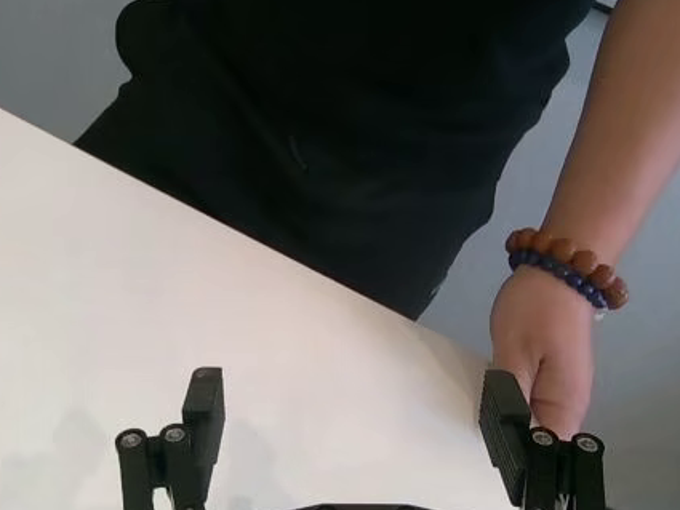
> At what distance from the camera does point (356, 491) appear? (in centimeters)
Approximately 28.1 centimeters.
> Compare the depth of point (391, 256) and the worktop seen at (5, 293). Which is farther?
Point (391, 256).
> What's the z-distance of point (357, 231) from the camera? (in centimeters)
Approximately 55.1 centimeters.
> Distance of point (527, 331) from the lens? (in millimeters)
Approximately 347 millimeters.
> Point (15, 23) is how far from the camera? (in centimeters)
Approximately 137.0 centimeters.
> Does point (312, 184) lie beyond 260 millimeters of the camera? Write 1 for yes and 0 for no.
1
